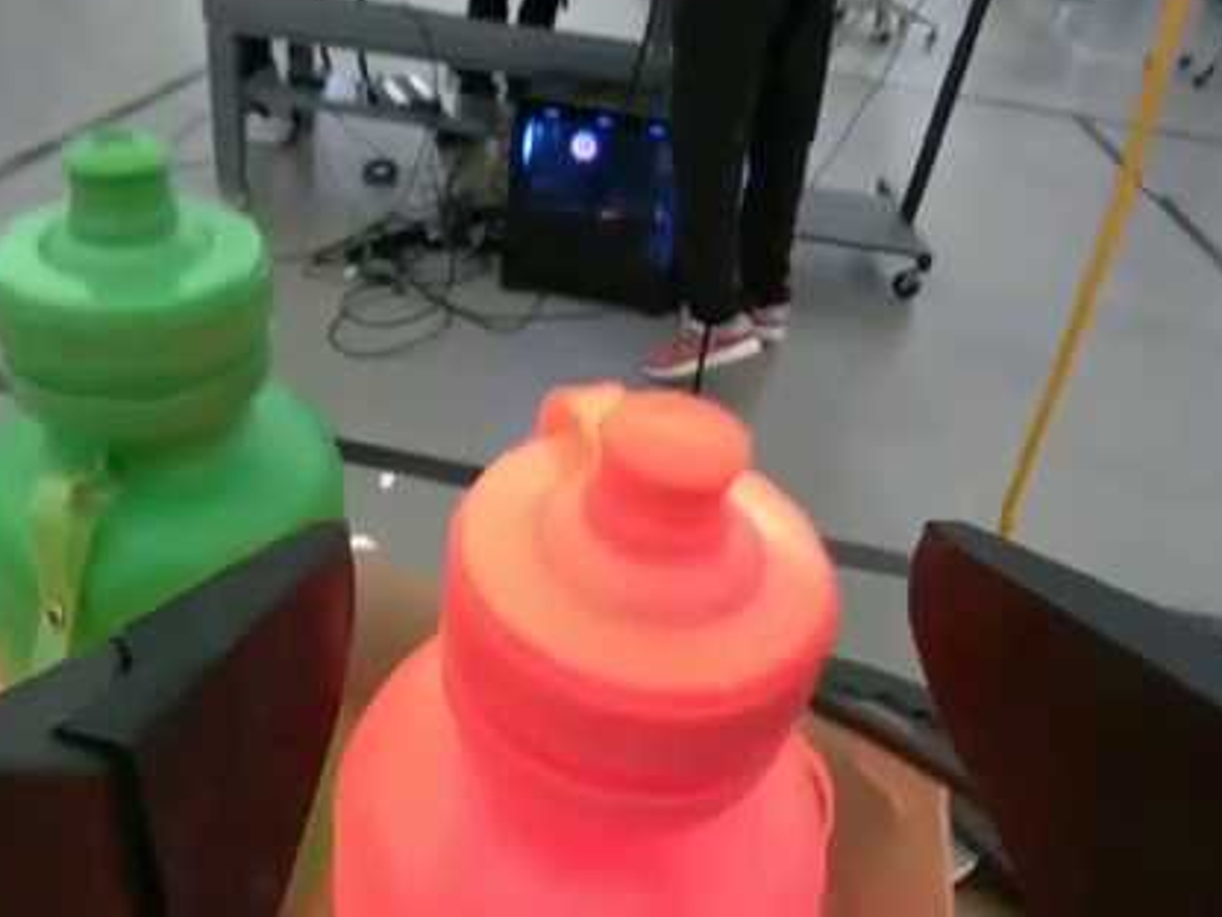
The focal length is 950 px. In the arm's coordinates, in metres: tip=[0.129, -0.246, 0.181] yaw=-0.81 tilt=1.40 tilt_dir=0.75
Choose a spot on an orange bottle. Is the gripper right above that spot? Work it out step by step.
Orange bottle: at (638, 668)
Going straight down, the gripper lands at: (610, 636)
Offset right in the image ≈ 0.004 m
Offset up in the image ≈ -0.003 m
Image right, in the arm's axes = (cos(yaw), sin(yaw)) = (cos(-0.81), sin(-0.81)) = (0.689, -0.724)
Image up, in the arm's axes = (-sin(yaw), cos(yaw)) = (0.724, 0.689)
Move = offset right · image right + offset up · image up = 0.004 · (0.689, -0.724) + (-0.003) · (0.724, 0.689) = (0.001, -0.005) m
Target = tip + move = (0.129, -0.246) + (0.001, -0.005) = (0.130, -0.251) m
Length of the move = √(0.001² + (-0.005)²) = 0.005 m
Lined up (within 0.02 m)? 0.005 < 0.02, so yes
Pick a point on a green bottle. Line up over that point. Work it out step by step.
Green bottle: at (136, 433)
Going straight down, the gripper lands at: (610, 636)
Offset right in the image ≈ -0.079 m
Offset up in the image ≈ 0.056 m
Image right, in the arm's axes = (cos(yaw), sin(yaw)) = (cos(-0.81), sin(-0.81)) = (0.689, -0.724)
Image up, in the arm's axes = (-sin(yaw), cos(yaw)) = (0.724, 0.689)
Move = offset right · image right + offset up · image up = -0.079 · (0.689, -0.724) + 0.056 · (0.724, 0.689) = (-0.014, 0.096) m
Target = tip + move = (0.129, -0.246) + (-0.014, 0.096) = (0.115, -0.150) m
Length of the move = √((-0.014)² + 0.096²) = 0.097 m
Lined up before moving (within 0.02 m)? 0.097 ≥ 0.02, so no
